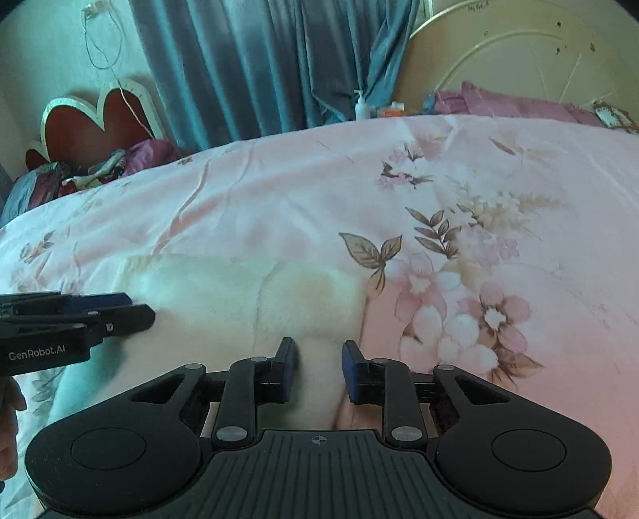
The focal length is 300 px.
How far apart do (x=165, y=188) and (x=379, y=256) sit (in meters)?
0.292

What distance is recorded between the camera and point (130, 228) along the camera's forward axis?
30.2 centimetres

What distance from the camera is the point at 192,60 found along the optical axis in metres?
1.041

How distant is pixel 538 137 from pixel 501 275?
0.912ft

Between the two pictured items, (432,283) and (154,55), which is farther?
(154,55)

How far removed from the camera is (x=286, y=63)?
3.537 ft

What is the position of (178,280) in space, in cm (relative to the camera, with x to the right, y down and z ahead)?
(-9.9, 0.3, 19.3)

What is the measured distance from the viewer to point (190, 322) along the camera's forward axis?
0.557 ft

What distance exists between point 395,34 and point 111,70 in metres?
1.497

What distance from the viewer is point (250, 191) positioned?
293mm

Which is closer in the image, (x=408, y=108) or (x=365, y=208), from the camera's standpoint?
(x=365, y=208)

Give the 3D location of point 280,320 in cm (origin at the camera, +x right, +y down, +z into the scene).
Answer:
(-2.2, 2.4, 16.1)

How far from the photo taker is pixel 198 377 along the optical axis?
0.268 feet

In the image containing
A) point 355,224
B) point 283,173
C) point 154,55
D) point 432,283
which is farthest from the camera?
point 154,55

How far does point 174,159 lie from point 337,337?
65.64 inches

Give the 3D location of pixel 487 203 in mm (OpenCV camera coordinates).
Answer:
(148, -64, 228)

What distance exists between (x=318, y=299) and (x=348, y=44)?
4.467 ft

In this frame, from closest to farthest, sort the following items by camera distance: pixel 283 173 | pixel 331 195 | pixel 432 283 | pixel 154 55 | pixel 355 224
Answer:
pixel 432 283
pixel 355 224
pixel 331 195
pixel 283 173
pixel 154 55

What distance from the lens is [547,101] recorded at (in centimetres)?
101.9

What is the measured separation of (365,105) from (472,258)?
1195mm

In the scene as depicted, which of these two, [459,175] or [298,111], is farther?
[298,111]

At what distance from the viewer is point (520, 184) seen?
0.775ft

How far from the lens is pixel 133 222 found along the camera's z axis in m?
0.309
